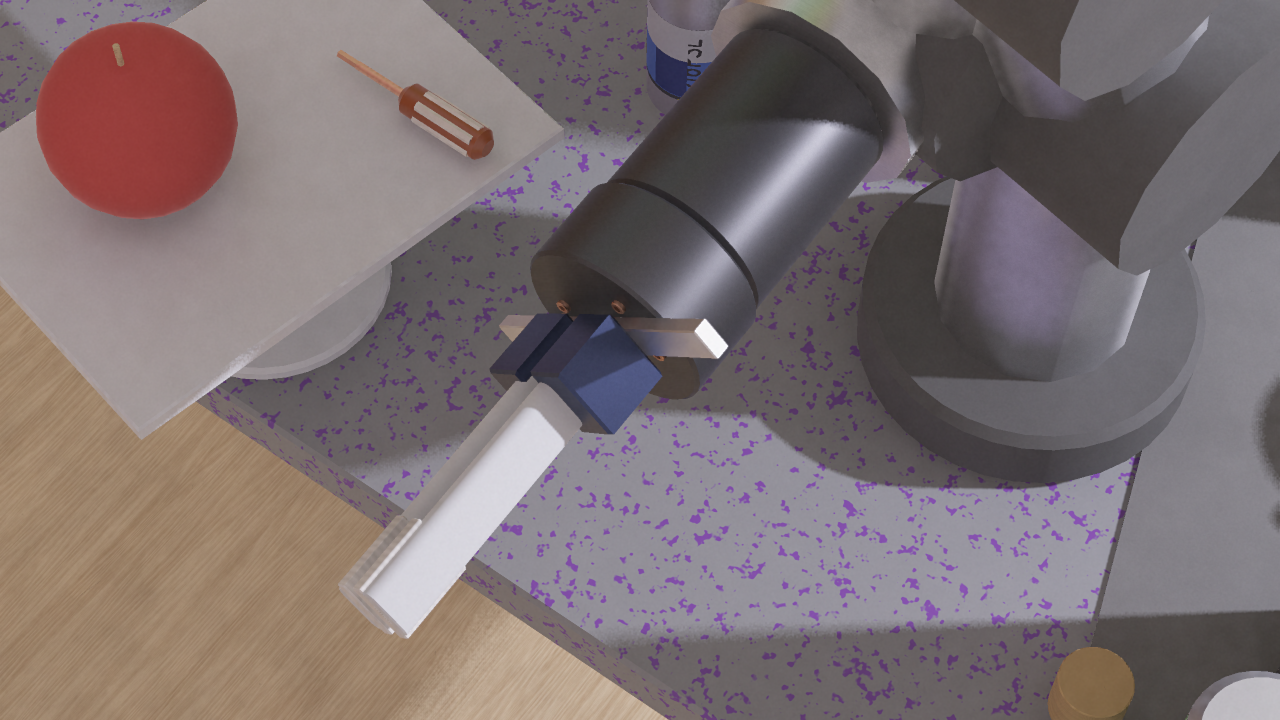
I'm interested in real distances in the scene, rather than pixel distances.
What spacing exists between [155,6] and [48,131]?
0.734 feet

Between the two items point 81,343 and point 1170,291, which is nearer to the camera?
point 81,343

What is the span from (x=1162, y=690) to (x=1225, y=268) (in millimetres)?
201

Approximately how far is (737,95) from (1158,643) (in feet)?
0.994

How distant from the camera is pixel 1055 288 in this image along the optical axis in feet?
2.881

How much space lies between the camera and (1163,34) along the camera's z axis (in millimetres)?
676

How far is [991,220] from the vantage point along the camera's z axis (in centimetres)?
86.5

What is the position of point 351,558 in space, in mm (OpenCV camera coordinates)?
(-236, 162, 1918)

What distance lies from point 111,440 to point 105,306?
3.655 feet

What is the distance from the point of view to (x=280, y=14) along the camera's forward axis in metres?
0.964

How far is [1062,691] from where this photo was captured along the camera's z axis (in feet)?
2.873

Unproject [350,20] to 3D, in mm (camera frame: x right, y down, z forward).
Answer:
(-119, -139, 962)

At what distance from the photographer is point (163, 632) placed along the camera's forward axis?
1882mm

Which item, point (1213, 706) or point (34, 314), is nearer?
point (1213, 706)

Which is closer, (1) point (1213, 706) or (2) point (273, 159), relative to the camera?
(1) point (1213, 706)

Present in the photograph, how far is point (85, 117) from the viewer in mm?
857

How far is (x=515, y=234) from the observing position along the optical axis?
1.013 meters

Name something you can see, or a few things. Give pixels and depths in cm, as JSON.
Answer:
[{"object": "screwdriver", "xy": [434, 114], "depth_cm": 92.0}]
